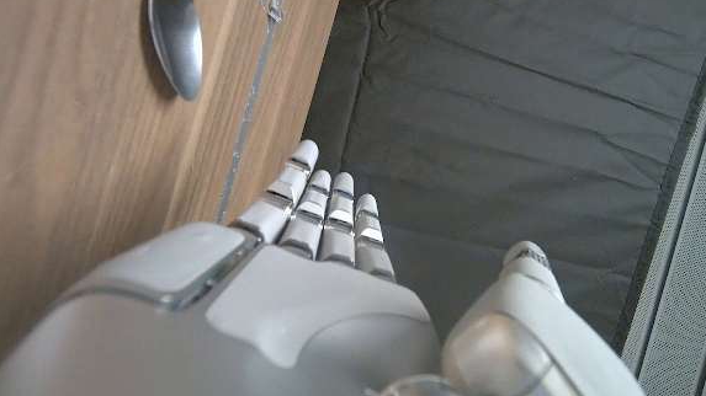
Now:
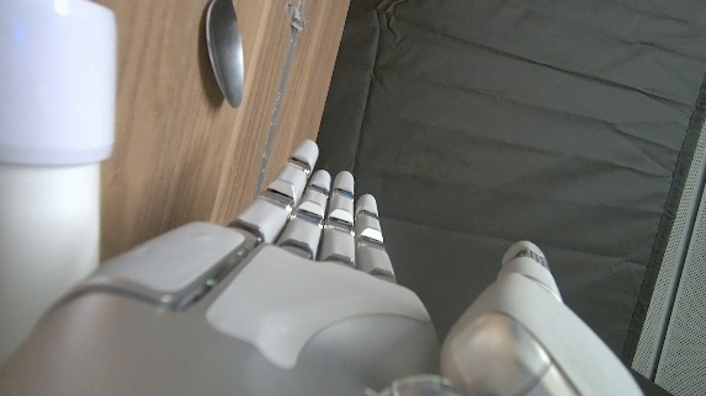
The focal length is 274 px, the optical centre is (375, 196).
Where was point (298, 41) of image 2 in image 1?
[277, 32]
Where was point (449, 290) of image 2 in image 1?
[434, 298]
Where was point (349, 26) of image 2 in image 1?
[338, 22]
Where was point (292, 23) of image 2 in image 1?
[269, 13]
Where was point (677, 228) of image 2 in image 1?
[662, 241]
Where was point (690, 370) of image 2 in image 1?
[670, 380]
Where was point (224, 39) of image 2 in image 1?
[175, 23]
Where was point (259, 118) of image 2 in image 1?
[228, 114]
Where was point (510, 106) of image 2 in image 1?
[501, 112]
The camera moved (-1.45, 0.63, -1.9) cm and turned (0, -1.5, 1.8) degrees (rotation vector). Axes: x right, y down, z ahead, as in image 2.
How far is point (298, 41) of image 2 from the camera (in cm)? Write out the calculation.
In image 1: (277, 32)
Lens distortion: small, but non-square pixels can throw off triangulation
Depth by eye ≈ 32.7 cm
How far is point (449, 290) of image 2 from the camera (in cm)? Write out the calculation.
In image 1: (434, 298)
Lens distortion: small, but non-square pixels can throw off triangulation
Depth by eye ≈ 62.6 cm
